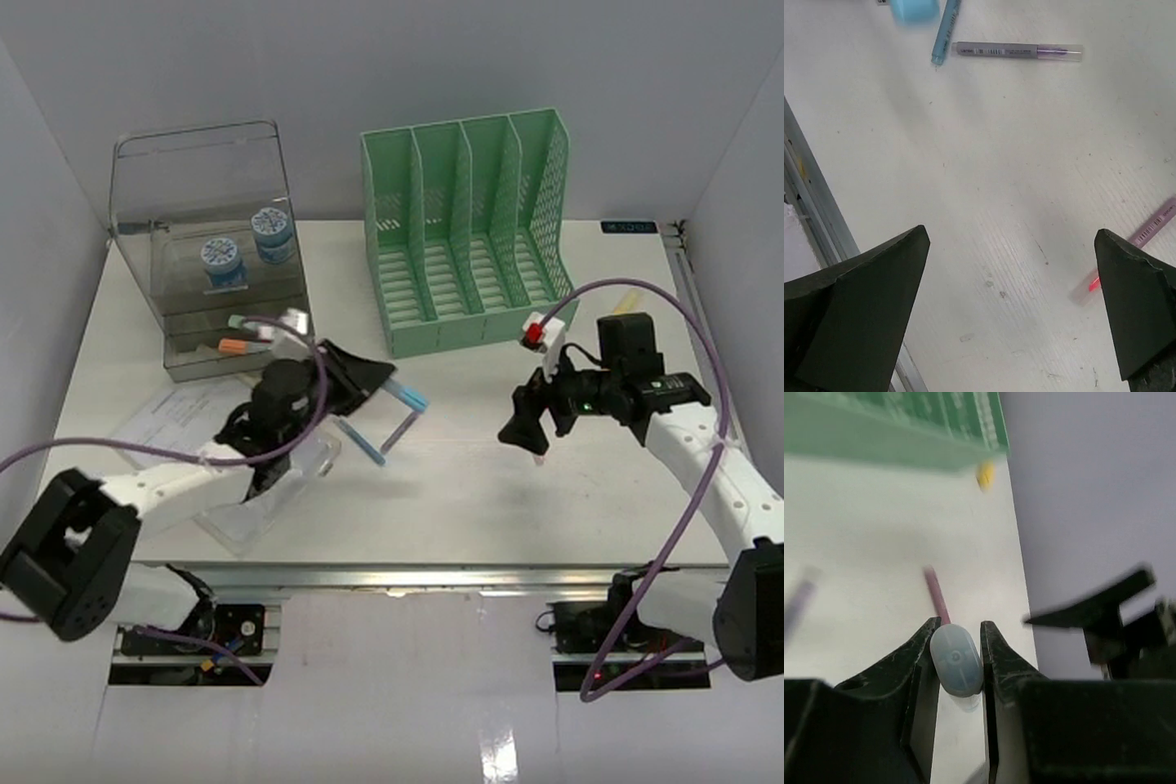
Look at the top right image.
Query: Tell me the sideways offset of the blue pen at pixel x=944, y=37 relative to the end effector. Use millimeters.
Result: The lateral shift required before the jaws line up with the blue pen at pixel x=944, y=37 is 70 mm left.
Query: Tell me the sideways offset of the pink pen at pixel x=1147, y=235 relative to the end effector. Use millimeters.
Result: The lateral shift required before the jaws line up with the pink pen at pixel x=1147, y=235 is 103 mm right.
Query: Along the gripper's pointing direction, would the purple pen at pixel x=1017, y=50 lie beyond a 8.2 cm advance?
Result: Yes.
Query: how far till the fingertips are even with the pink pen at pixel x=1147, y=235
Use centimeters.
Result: Only counting the approach direction, the pink pen at pixel x=1147, y=235 is forward of the fingertip plane by 5.7 cm.
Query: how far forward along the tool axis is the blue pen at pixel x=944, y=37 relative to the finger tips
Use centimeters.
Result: The approach depth from the fingertips to the blue pen at pixel x=944, y=37 is about 22.3 cm.
